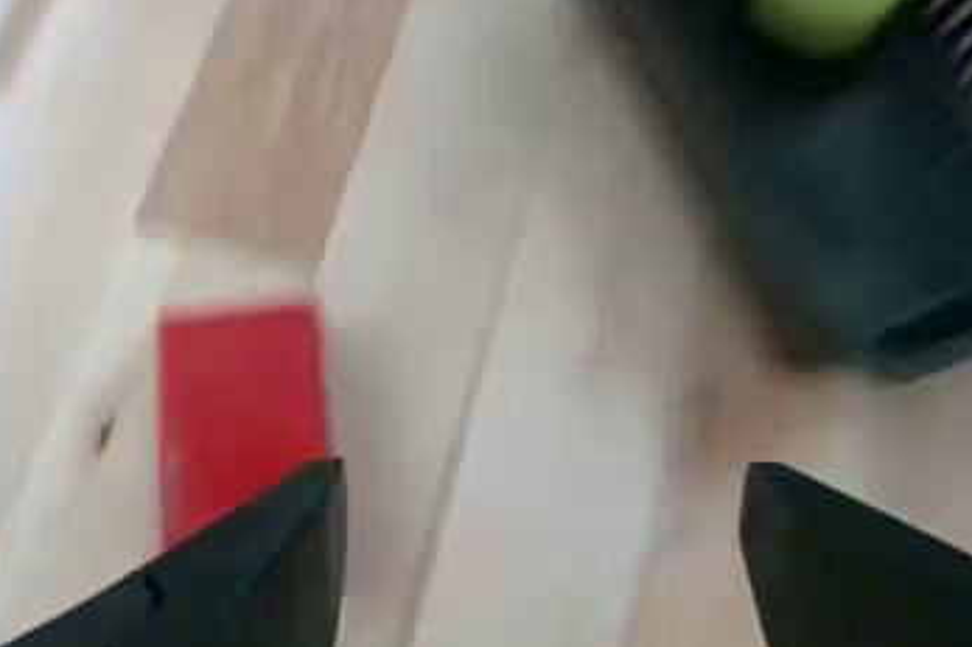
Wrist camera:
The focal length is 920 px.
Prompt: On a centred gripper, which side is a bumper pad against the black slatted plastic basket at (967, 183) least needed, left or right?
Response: left

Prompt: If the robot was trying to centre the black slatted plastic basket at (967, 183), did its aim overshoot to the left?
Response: yes

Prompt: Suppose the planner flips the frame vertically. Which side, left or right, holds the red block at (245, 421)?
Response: left

